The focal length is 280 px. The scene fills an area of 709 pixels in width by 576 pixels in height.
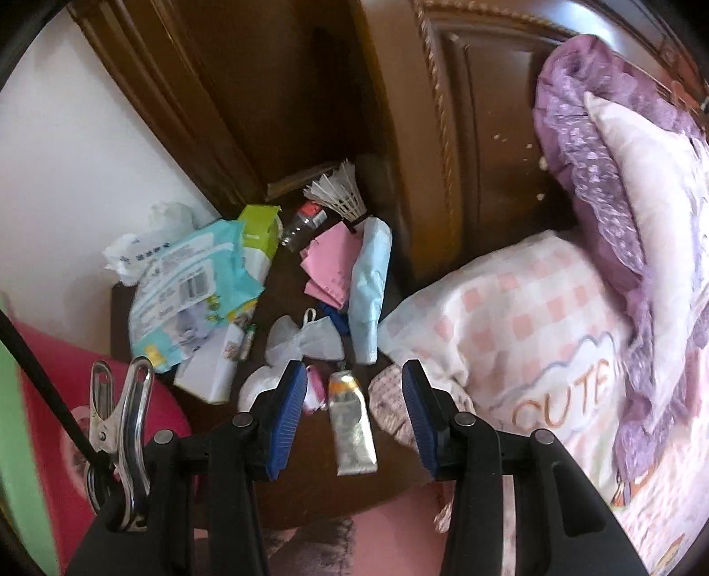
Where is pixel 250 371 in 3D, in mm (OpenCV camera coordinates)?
(-113, 90, 276)

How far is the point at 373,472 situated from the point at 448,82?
0.34 meters

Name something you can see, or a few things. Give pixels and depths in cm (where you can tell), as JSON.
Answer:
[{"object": "shuttlecock", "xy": [339, 193], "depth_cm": 28.0}, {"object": "pale blue wrapper", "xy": [371, 282], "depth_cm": 22.8}, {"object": "purple-frilled pillow", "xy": [624, 184]}, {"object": "crumpled silver tube", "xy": [350, 421], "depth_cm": 24.2}, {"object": "wipes pack", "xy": [190, 296], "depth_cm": 23.4}, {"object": "clear plastic bag", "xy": [306, 340]}]

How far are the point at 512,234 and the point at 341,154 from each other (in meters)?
0.21

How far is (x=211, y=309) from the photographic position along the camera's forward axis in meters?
0.23

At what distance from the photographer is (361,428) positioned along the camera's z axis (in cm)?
23.9

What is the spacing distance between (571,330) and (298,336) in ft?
0.81

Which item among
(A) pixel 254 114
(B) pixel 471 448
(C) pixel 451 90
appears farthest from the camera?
(A) pixel 254 114

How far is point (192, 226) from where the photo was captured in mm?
300

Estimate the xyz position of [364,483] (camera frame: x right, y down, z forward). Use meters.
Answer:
(0.009, 0.193, 0.223)

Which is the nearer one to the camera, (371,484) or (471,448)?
(471,448)

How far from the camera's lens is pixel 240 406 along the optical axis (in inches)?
9.35

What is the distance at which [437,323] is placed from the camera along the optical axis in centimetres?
21.6

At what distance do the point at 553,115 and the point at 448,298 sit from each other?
0.20m

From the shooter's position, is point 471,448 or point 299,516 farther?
point 299,516

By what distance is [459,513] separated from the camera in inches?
1.59

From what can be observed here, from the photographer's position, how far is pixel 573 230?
0.22 m

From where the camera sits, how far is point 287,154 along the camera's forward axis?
0.29 m
